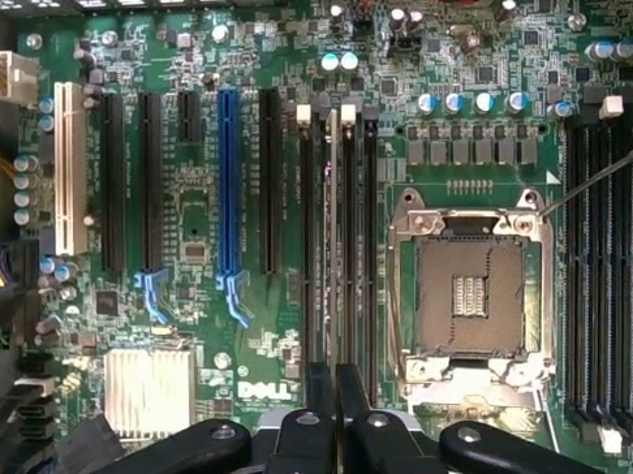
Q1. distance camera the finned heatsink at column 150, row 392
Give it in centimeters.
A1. 25.5 cm

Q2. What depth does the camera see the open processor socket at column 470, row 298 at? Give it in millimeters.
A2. 245 mm

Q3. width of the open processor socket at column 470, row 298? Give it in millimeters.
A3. 77 mm

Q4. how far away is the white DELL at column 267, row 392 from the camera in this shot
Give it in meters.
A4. 0.258 m

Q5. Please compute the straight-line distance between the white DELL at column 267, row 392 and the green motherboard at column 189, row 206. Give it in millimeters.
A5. 102 mm

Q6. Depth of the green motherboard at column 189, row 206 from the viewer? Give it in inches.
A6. 10.3 in

